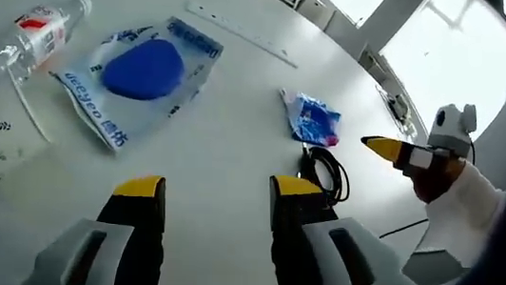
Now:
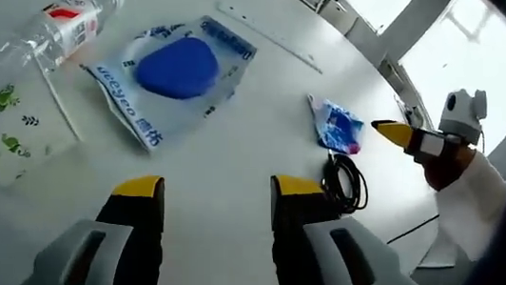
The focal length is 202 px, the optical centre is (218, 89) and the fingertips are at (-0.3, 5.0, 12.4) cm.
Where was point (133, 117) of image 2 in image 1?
[99, 119]
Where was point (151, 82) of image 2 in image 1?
[117, 85]
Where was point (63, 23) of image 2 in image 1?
[32, 33]
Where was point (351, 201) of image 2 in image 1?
[332, 194]
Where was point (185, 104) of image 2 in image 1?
[150, 104]
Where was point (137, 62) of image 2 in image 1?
[103, 66]
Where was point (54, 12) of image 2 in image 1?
[25, 23]
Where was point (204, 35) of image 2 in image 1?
[171, 36]
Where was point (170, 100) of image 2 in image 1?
[136, 102]
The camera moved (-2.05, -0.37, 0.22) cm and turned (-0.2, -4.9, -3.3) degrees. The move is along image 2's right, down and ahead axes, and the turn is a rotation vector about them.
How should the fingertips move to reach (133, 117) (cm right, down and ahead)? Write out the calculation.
In image 1: (99, 119)
Lens distortion: too large to triangulate
Depth by eye ≈ 15.9 cm
Right of the camera ≈ -7.2 cm
Down from the camera ≈ 2.4 cm
From the fingertips = (right, down, depth) - fingertips = (-7.2, 2.4, 15.9) - (-0.3, 5.0, 12.4) = (-6.9, -2.6, 3.5) cm
If I closed now, would that point be between the fingertips? no
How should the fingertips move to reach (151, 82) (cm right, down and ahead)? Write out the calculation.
In image 1: (117, 85)
Lens distortion: too large to triangulate
Depth by eye ≈ 19.4 cm
Right of the camera ≈ -6.6 cm
Down from the camera ≈ -0.7 cm
From the fingertips = (right, down, depth) - fingertips = (-6.6, -0.7, 19.4) - (-0.3, 5.0, 12.4) = (-6.3, -5.7, 7.0) cm
If I closed now, would that point be between the fingertips? no
